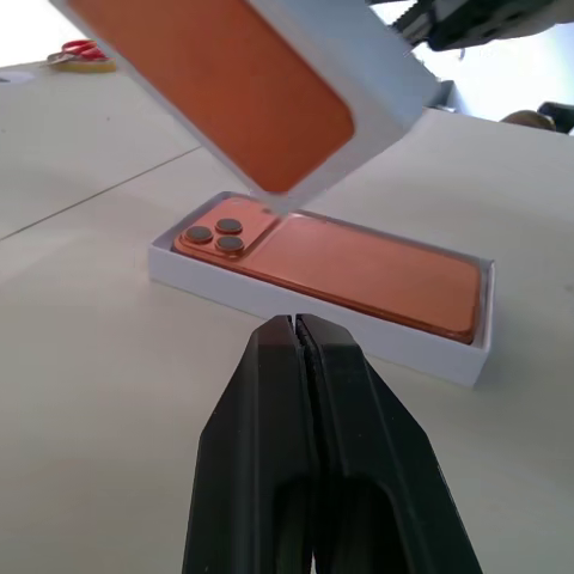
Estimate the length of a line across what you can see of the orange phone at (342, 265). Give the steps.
True span ≈ 15.5 cm
Edge pixels: (195, 222), (478, 305)
Apparent span = √((478 - 195)² + (305 - 222)²) = 295 px
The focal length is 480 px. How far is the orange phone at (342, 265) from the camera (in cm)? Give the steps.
Distance from the camera = focal length · true span / apparent span = 480 · 15.5 / 295 = 25.2 cm
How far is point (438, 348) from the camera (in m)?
0.20
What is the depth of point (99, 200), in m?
0.33
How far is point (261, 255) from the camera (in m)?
0.25
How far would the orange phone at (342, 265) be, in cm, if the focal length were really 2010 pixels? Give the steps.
Distance from the camera = focal length · true span / apparent span = 2010 · 15.5 / 295 = 105.6 cm
